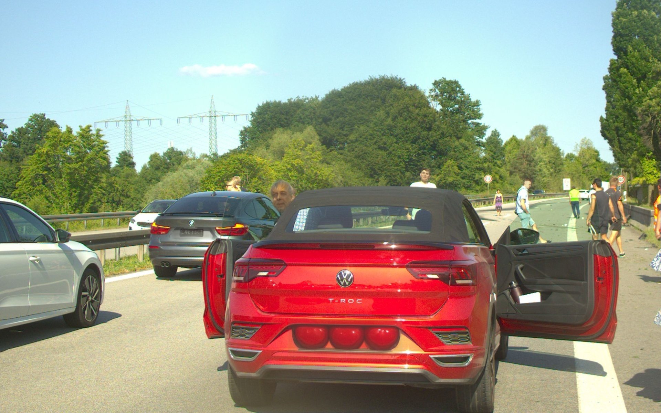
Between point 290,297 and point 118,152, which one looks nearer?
point 290,297

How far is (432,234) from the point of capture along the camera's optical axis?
7712 mm

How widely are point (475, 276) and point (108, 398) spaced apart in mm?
2946

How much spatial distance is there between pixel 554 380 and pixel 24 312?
4.99 meters

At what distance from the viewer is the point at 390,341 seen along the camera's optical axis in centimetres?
740

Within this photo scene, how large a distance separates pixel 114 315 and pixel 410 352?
7480 millimetres

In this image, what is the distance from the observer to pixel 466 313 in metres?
7.28

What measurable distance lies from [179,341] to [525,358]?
3479 millimetres

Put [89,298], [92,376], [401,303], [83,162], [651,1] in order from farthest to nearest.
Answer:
1. [83,162]
2. [651,1]
3. [89,298]
4. [92,376]
5. [401,303]

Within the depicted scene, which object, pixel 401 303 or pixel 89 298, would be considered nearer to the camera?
pixel 401 303

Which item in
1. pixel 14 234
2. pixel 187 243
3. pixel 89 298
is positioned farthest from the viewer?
pixel 187 243

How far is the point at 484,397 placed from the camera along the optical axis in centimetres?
747

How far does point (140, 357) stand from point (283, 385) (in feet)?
9.55

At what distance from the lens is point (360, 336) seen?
24.0 feet

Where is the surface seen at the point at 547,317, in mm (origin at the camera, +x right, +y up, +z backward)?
(1745, -914, -9394)

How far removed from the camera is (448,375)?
7.28 metres

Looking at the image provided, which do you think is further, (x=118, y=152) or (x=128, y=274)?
(x=118, y=152)

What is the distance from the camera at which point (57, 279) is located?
38.7ft

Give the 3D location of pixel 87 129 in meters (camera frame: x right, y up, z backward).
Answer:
(-15.90, 4.75, -77.84)

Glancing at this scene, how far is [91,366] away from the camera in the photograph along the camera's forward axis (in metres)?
10.1

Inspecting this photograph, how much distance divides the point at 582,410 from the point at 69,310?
596 centimetres

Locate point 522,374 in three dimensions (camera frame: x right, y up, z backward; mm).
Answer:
(1593, -1405, -9694)

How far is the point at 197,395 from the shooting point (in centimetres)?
877
